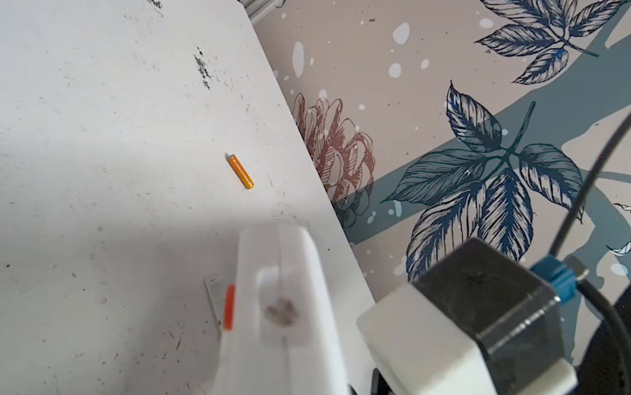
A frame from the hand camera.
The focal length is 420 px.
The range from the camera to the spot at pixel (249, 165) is 54.1 cm.
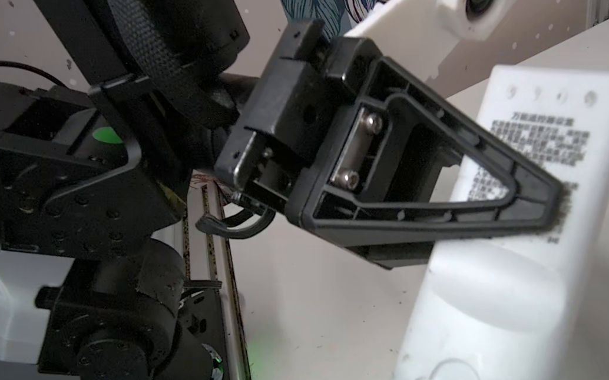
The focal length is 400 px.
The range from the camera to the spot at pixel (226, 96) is 19.7 cm.
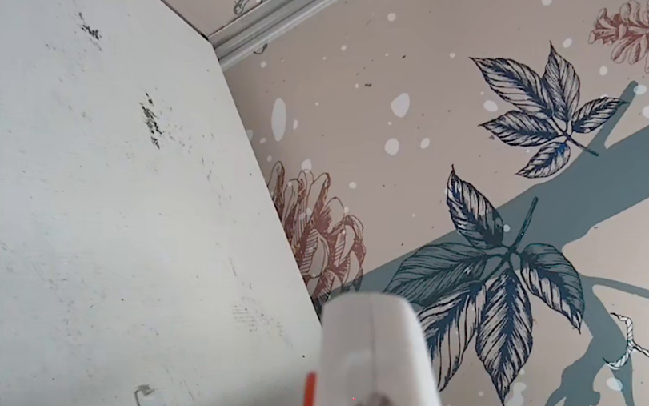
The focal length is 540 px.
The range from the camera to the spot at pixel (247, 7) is 91.3 cm.
